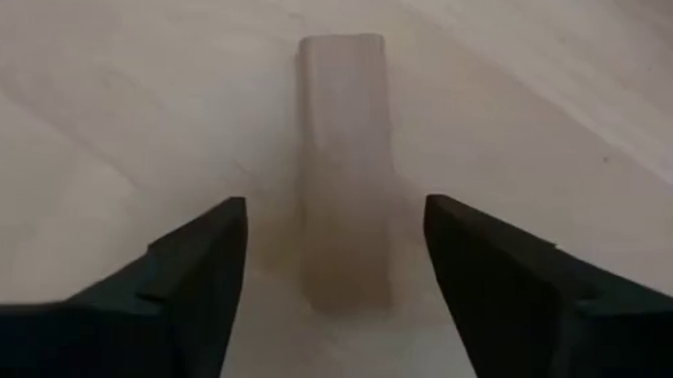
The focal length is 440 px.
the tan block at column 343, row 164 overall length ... 8.6 centimeters
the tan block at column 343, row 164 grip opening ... 3.0 centimeters
